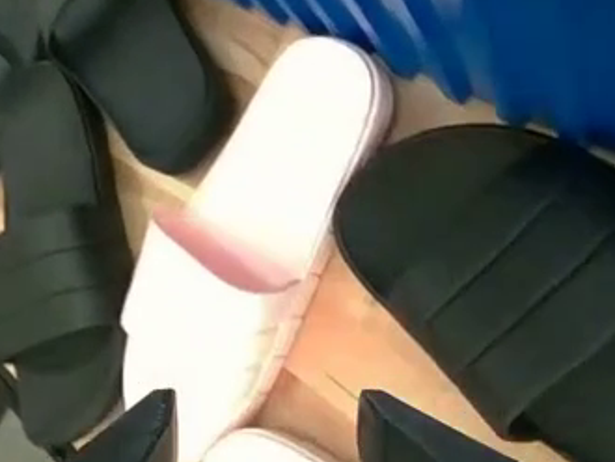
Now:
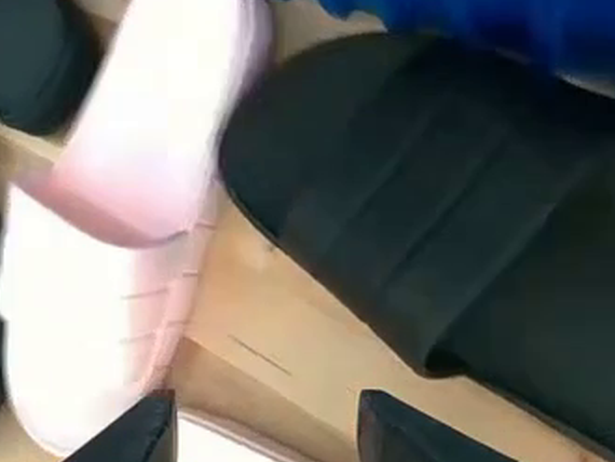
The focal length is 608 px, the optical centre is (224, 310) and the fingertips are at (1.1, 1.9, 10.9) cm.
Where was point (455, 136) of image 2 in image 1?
[559, 231]
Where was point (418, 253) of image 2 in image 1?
[515, 330]
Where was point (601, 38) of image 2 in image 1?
out of view
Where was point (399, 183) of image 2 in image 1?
[503, 267]
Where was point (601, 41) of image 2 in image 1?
out of view
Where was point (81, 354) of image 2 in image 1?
[194, 374]
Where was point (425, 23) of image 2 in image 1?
[538, 122]
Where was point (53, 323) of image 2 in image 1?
[171, 342]
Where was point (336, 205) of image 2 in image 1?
[443, 277]
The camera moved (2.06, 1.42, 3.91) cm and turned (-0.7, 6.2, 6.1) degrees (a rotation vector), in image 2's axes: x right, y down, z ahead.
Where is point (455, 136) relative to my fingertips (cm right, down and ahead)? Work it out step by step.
Match in image 1: (559, 231)
Lens distortion: small
Corrected for the turn = (559, 231) rotated by (0.7, -6.2, -6.1) degrees = (468, 198)
Parallax in y = 198 − 136 = 62 px
Pixels from centre = 198 − 310 = -112 px
Depth = (focal length × move down − pixels from centre × move ahead) ÷ parallax = (608 × 1.42 − (-112) × 3.91) ÷ 62 = (863.36 − (-437.92)) ÷ 62 = 1301.28 ÷ 62 = 21.0 cm
Right of the camera = (x − centre x) × depth ÷ focal length = (455 − 224) × 21.0 ÷ 608 = 8.0 cm
Down from the camera = (y − centre y) × depth ÷ focal length = (136 − 310) × 21.0 ÷ 608 = -6.0 cm
Offset = (right, down, depth) − fingertips = (8.0, -6.0, 21.0) − (1.1, 1.9, 10.9) = (6.9, -7.9, 10.1) cm
Between the fingers? no
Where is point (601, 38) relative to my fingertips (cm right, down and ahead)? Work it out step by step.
Match in image 1: out of view, so can't triangulate
Estimated depth ≈ 19.7 cm
Right of the camera ≈ 12.4 cm
Down from the camera ≈ -8.9 cm
Offset = (right, down, depth) − fingertips = (12.4, -8.9, 19.7) − (1.1, 1.9, 10.9) = (11.3, -10.8, 8.8) cm
Between the fingers? no
